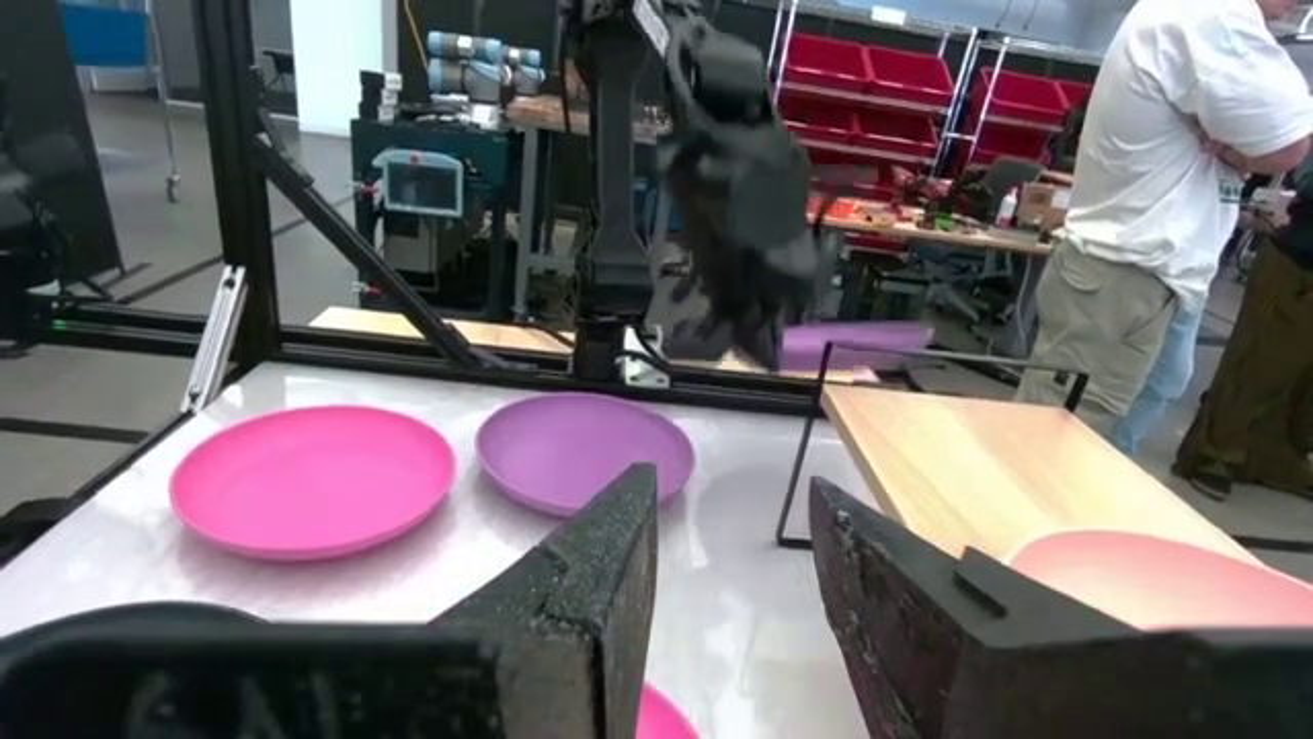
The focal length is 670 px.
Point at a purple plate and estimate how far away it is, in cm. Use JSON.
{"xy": [563, 440], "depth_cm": 63.7}
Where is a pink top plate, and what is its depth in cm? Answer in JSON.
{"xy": [312, 481], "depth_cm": 52.0}
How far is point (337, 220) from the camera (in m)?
0.640
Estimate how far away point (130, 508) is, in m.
0.468
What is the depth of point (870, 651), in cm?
8.0
